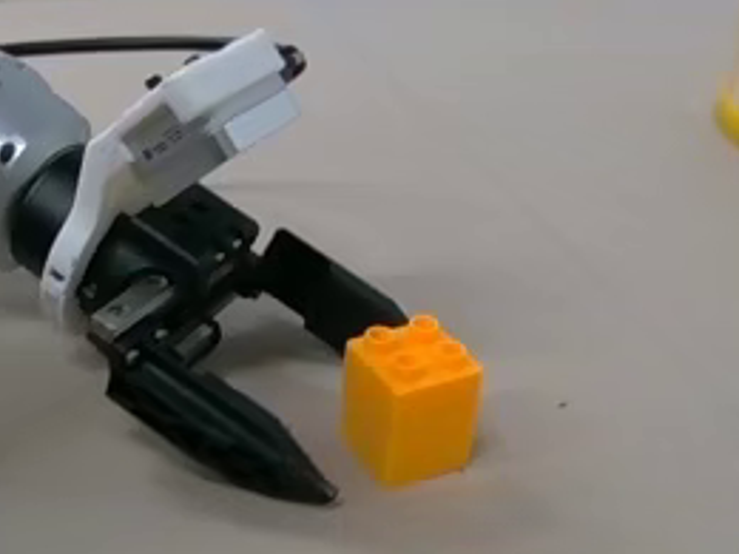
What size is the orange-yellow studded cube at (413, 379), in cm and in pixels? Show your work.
True size ≈ 4.9 cm
Opposite edges: (413, 319), (413, 481)
Size in pixels = 481 - 319 = 162 px
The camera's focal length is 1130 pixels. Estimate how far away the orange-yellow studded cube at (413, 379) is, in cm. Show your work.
Distance = focal length · true size / size in pixels = 1130 · 4.9 / 162 = 34.2 cm
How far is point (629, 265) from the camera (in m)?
0.459
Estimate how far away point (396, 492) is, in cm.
34.0
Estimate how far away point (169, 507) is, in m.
0.332
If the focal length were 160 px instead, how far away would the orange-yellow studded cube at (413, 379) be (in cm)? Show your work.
Distance = focal length · true size / size in pixels = 160 · 4.9 / 162 = 4.8 cm
